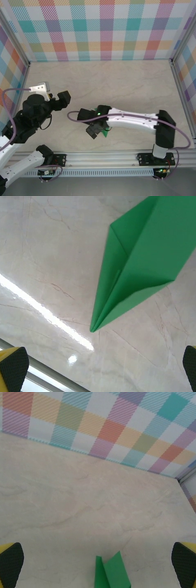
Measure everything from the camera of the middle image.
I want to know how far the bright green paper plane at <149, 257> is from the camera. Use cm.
Approximately 18.3 centimeters
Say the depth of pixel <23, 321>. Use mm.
Approximately 197 millimeters
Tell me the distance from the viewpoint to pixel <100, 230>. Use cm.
Approximately 18.7 centimeters
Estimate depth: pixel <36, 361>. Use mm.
Approximately 212 millimeters
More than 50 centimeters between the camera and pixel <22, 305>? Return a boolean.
False
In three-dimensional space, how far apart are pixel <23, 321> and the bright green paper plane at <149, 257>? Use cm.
Approximately 17.0 centimeters
